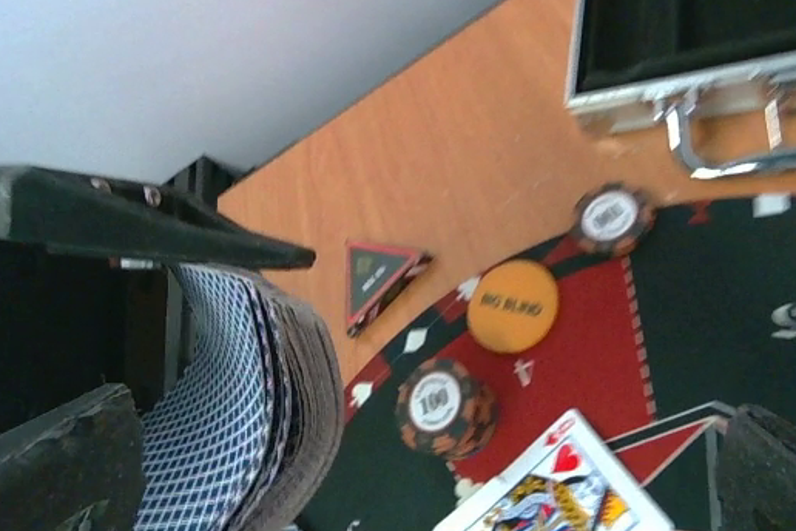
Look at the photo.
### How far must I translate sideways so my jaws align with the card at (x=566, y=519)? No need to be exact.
Right 2 inches

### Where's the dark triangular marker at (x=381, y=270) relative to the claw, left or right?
Left

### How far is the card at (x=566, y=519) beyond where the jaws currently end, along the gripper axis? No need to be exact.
4 inches

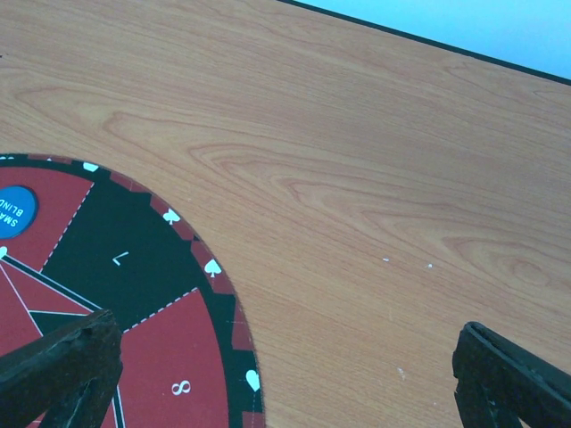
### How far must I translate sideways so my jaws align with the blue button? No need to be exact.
Left 10 inches

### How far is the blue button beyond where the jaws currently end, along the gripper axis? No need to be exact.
8 inches

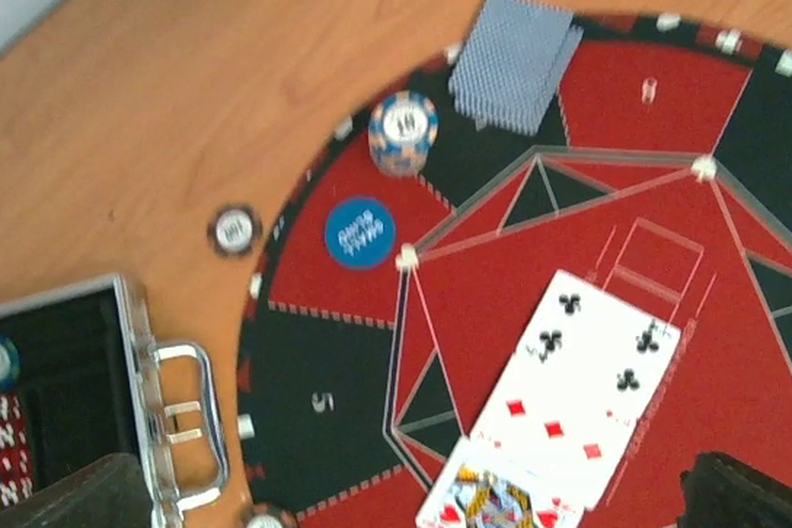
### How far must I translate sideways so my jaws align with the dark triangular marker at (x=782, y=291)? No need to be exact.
Right 9 inches

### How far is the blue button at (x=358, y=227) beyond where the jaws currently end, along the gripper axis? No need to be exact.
12 inches

